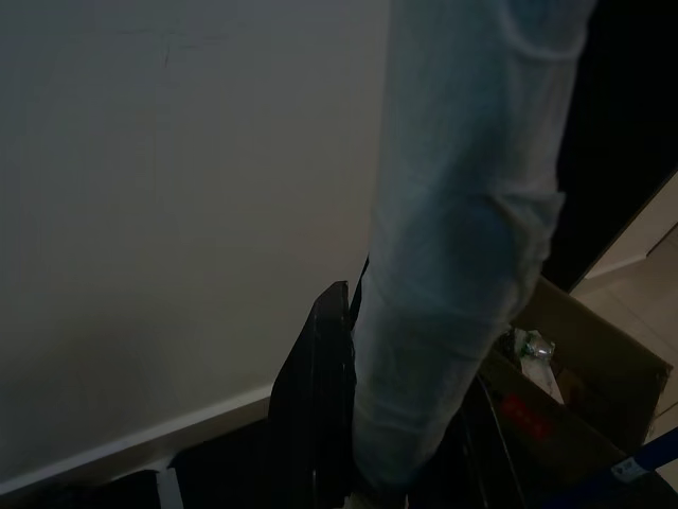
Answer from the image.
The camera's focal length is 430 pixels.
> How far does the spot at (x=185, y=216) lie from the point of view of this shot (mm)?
395
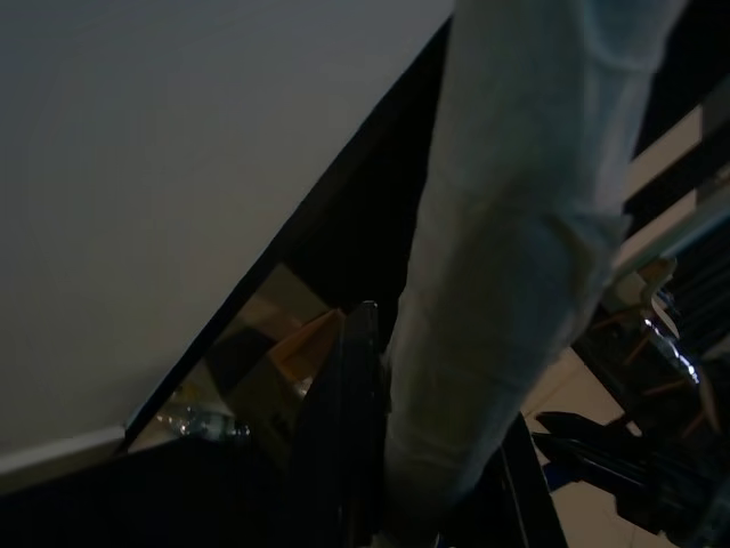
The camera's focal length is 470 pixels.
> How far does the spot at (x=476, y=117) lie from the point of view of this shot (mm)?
53
